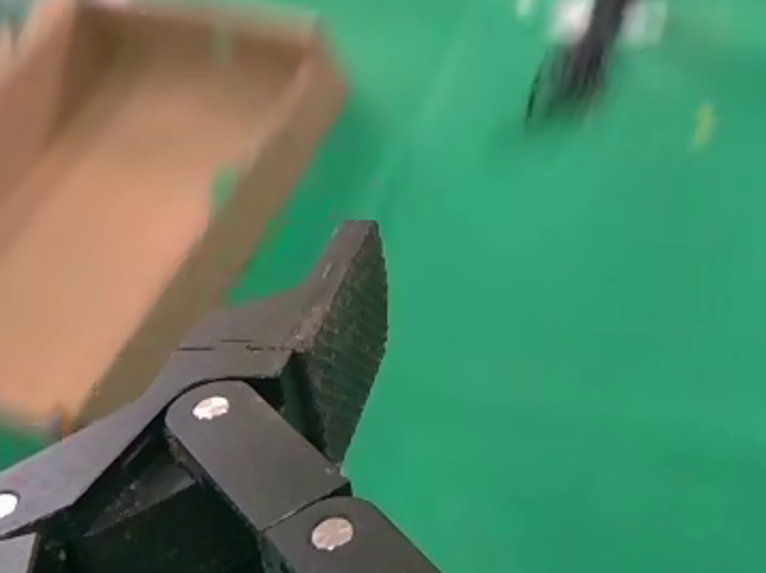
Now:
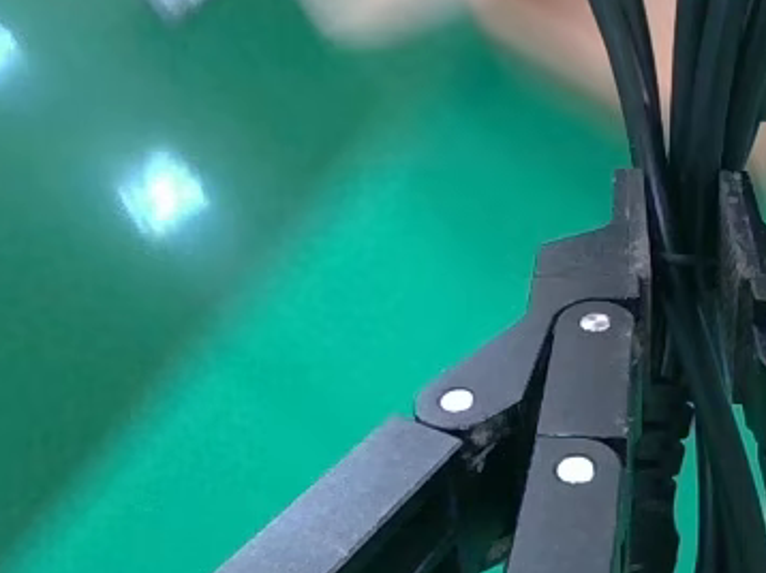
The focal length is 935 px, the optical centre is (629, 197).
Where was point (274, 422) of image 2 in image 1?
out of view
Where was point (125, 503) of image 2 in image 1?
out of view
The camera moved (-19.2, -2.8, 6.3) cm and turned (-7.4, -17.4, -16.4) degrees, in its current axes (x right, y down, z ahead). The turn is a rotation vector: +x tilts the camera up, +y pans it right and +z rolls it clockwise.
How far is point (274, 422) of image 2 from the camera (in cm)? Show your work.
In image 1: out of view, so can't triangulate
Depth ≈ 45.9 cm
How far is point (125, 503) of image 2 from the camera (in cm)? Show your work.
In image 1: out of view, so can't triangulate
Depth ≈ 45.6 cm
